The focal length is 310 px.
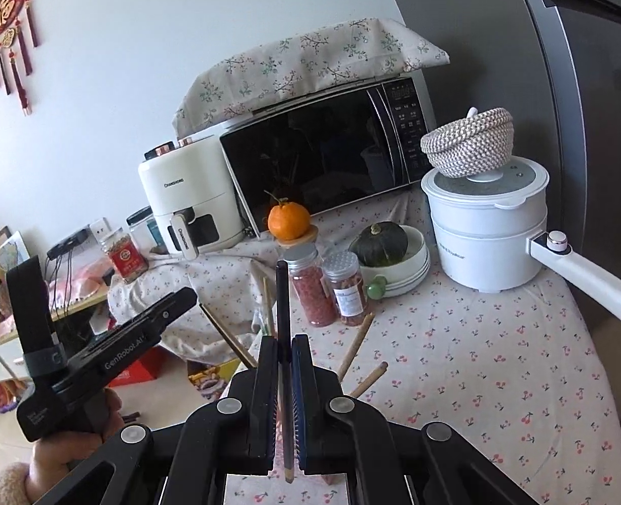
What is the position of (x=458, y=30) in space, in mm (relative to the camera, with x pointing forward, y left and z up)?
(550, -366, 534)

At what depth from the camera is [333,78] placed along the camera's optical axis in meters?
0.56

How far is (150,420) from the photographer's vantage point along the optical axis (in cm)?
82.4

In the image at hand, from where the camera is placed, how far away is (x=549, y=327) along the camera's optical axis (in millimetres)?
363

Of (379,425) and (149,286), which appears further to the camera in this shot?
(149,286)

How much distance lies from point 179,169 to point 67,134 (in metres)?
0.63

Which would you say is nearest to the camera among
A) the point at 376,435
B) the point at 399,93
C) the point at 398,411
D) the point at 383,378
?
the point at 376,435

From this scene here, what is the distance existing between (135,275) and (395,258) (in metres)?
0.69

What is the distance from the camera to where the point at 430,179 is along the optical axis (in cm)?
52.2

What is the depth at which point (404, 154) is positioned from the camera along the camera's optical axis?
653mm

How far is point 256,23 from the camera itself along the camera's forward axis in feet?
2.53

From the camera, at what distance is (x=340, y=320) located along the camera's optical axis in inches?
21.80

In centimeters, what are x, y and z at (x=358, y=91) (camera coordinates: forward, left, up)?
(59.0, -10.6, 33.7)

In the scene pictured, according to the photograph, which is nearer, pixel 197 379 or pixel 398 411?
pixel 398 411

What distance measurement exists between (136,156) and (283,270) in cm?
101.3

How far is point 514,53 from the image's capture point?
0.42 m

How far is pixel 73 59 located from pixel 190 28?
0.46 metres
